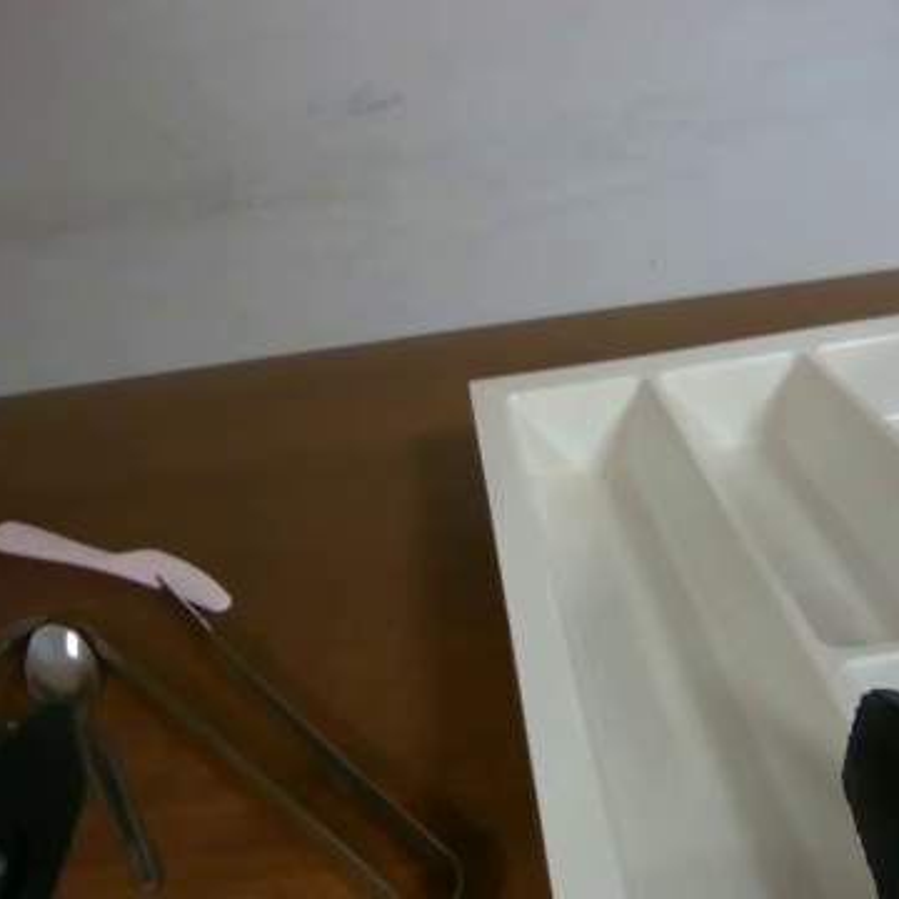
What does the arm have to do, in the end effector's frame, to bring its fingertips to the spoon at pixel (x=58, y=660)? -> 0.175 m left, 0.158 m down, 0.197 m forward
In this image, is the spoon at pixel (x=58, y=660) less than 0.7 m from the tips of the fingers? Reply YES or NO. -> YES
